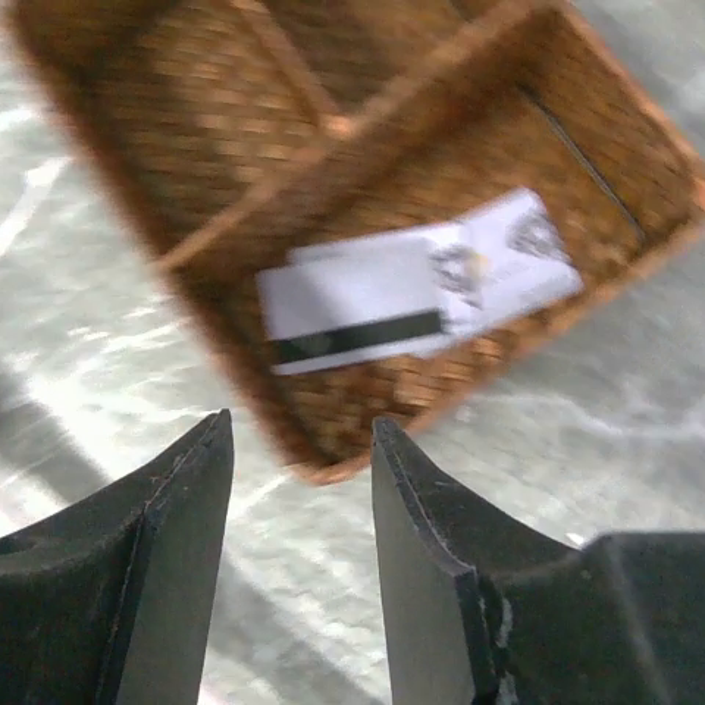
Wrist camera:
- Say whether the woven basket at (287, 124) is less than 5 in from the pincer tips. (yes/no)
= no
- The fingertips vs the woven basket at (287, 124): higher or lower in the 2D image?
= lower
